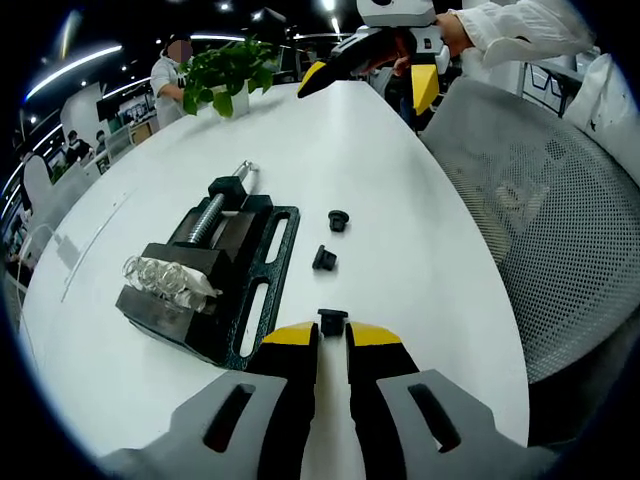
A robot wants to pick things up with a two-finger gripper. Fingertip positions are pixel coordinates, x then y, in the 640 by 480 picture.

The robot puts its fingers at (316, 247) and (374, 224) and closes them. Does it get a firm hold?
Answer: No

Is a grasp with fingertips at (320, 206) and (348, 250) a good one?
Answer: Yes

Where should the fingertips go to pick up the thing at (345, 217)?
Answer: [[317, 224], [360, 225]]

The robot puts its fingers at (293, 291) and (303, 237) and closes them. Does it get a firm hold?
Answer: No

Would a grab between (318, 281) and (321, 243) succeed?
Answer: Yes

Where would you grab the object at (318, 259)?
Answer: [[300, 264], [350, 260]]

